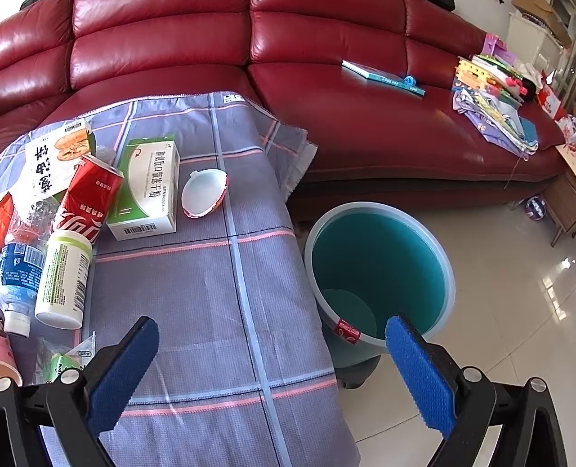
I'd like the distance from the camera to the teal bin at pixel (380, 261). 19.4in
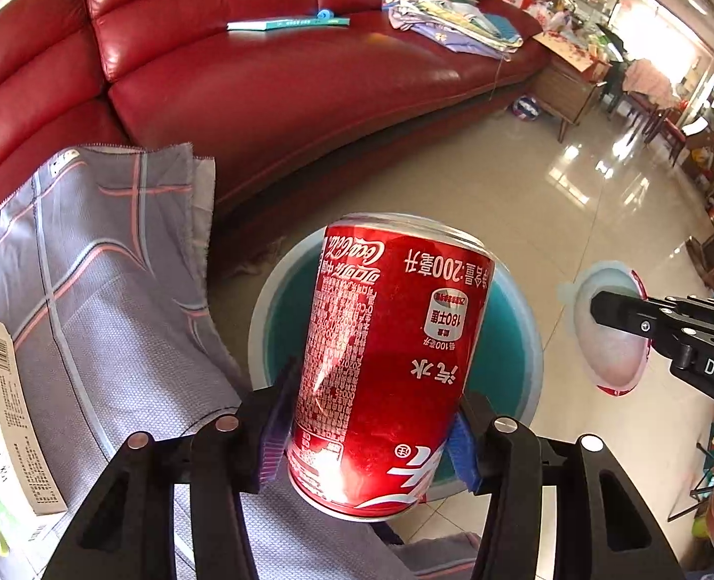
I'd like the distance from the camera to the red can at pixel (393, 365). 3.1in
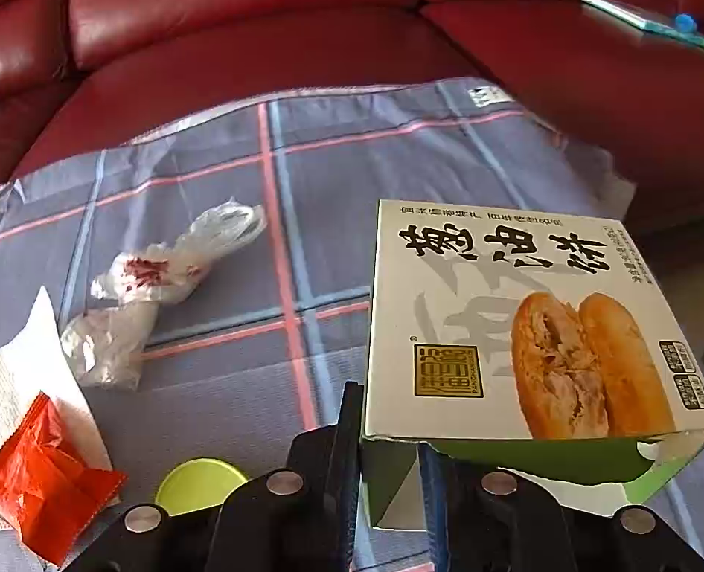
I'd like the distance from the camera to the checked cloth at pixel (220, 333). 10.5in
